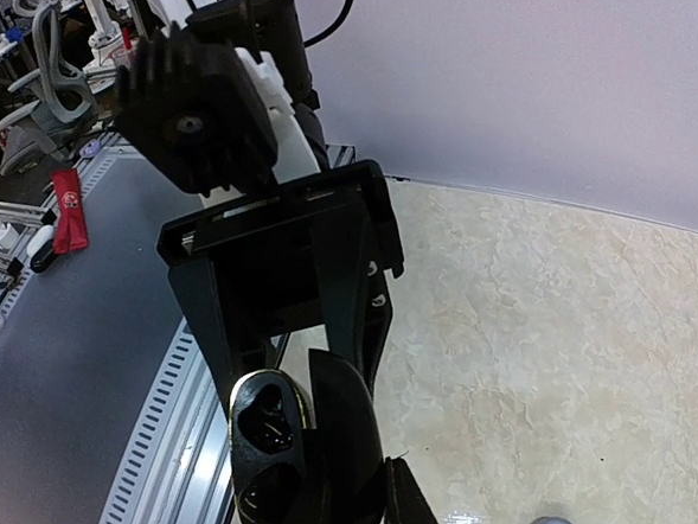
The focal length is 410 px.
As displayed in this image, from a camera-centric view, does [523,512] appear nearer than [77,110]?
Yes

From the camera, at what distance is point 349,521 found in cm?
8.5

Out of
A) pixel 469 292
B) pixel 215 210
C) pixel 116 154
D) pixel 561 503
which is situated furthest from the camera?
pixel 116 154

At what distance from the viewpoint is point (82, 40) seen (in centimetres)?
216.7

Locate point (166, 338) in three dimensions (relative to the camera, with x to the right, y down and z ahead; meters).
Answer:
(-0.219, 0.091, 0.447)

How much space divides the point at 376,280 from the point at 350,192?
3.8 centimetres

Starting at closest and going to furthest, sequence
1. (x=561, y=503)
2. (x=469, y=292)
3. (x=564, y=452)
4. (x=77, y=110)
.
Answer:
(x=561, y=503)
(x=564, y=452)
(x=469, y=292)
(x=77, y=110)

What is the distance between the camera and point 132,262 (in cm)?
52.5

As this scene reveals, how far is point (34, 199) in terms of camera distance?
5.210 feet

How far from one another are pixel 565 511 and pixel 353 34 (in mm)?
593

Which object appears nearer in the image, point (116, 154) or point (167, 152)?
point (167, 152)

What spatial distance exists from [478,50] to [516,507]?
1.677ft

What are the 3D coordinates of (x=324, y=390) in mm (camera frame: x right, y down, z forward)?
(-6, 33, 99)

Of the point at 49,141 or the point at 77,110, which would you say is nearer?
the point at 49,141

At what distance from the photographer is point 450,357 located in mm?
409

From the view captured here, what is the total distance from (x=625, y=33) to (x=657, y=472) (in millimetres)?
499

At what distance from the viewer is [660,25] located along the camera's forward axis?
0.324 m

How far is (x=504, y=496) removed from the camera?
31.6 centimetres

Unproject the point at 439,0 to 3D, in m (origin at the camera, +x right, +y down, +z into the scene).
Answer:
(0.105, -0.309, 0.402)

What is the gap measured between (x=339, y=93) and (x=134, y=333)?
427 mm

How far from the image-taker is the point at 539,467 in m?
0.327

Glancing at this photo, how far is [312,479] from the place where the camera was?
3.12 inches

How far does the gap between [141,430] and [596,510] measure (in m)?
0.480
